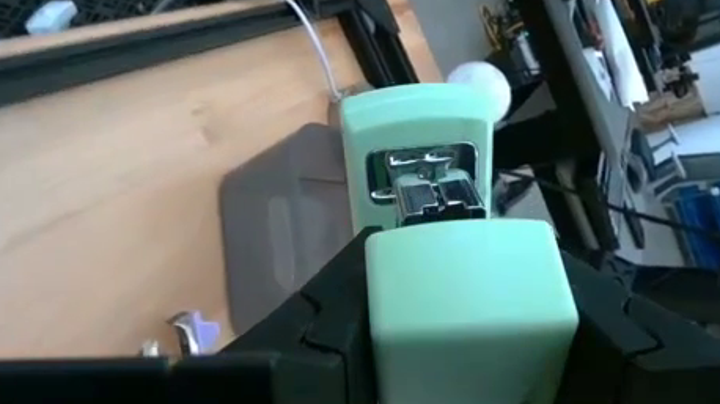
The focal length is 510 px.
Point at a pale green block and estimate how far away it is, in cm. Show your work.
Position in the image: (473, 308)
Opposite edges: (371, 332), (577, 323)
Apparent span = √((577 − 371)² + (332 − 323)²) = 206 px
Actual span ≈ 2.8 cm
Depth = focal length × actual span / apparent span = 510 × 2.8 / 206 = 6.9 cm
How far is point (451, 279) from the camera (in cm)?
7.4
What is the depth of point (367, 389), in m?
0.07
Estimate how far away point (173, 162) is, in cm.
32.6
